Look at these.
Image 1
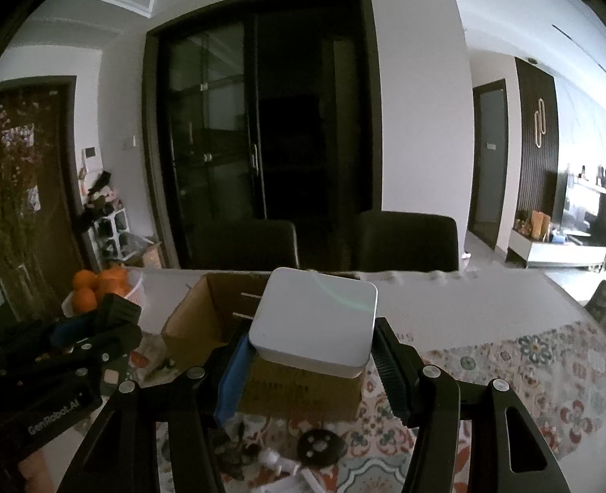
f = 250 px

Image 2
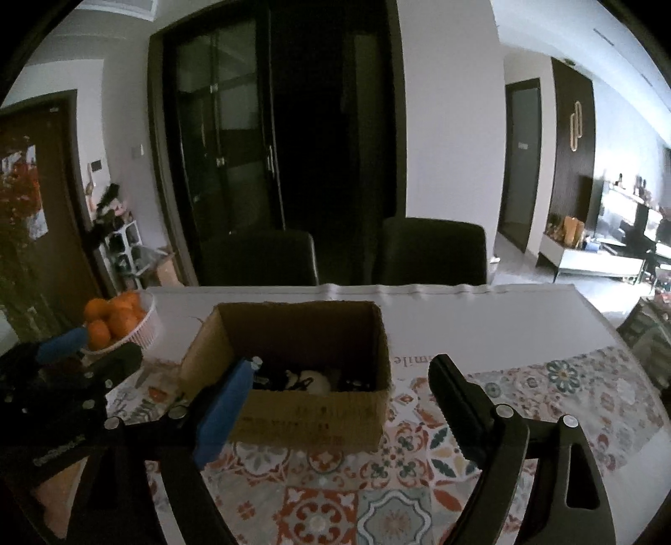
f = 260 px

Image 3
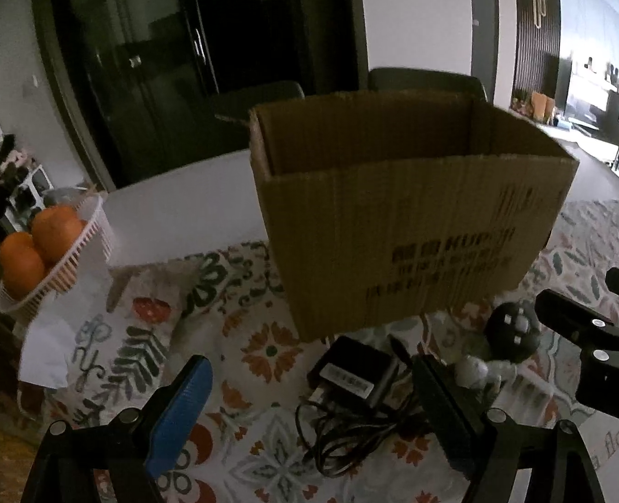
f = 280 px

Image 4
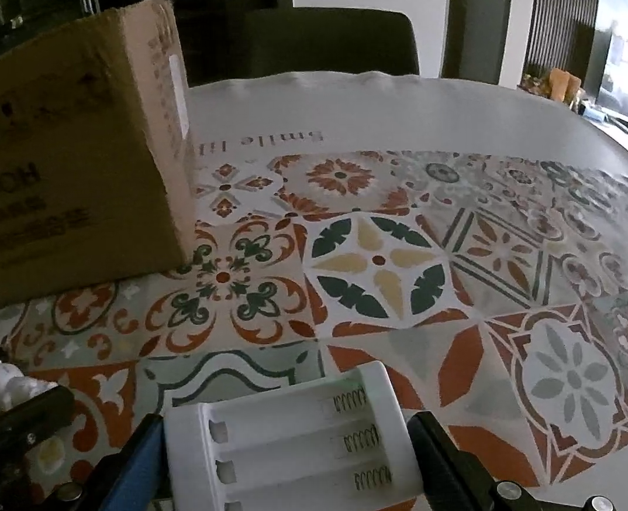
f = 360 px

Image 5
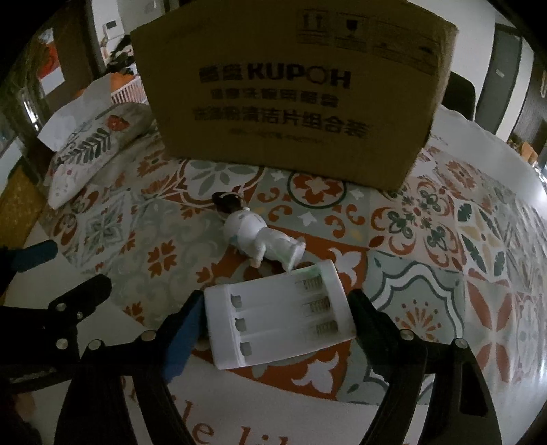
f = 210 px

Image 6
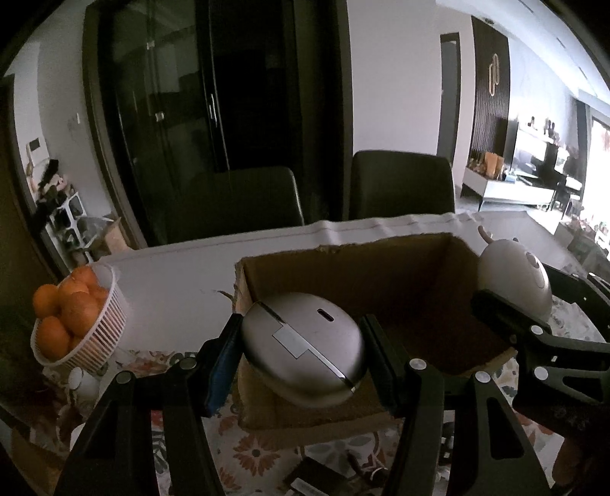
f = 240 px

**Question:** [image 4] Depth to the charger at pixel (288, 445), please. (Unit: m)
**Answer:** The charger at pixel (288, 445) sits about 0.096 m away.

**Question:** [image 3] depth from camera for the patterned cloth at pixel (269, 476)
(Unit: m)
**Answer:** I'd estimate 0.151 m.

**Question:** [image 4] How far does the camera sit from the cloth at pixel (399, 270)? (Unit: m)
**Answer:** Depth: 0.207 m.

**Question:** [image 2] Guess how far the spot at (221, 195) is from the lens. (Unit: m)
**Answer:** About 1.479 m.

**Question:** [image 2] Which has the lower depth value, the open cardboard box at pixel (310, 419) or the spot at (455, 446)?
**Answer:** I'd say the open cardboard box at pixel (310, 419).

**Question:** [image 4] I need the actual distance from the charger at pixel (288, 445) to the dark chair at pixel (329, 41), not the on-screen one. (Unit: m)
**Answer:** I'd say 0.747 m.

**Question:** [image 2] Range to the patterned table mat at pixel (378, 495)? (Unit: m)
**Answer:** That's 0.244 m.

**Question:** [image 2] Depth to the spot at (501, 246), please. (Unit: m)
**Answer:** I'd say 2.657 m.

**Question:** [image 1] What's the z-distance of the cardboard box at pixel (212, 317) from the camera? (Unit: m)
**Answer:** Close to 0.376 m.

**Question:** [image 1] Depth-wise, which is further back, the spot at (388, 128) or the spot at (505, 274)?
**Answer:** That would be the spot at (388, 128).

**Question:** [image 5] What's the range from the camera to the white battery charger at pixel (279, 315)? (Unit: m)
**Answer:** 0.103 m.

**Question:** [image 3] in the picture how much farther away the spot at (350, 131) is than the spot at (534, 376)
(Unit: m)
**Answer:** Roughly 0.096 m.

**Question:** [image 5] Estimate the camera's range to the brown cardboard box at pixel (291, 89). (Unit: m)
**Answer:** It's about 0.110 m away.

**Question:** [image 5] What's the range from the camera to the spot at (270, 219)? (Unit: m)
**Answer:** That's 0.152 m.

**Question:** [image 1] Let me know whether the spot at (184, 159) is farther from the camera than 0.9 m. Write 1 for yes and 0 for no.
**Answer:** 1

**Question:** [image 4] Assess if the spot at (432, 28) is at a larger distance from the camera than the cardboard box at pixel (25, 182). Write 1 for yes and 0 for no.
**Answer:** 1

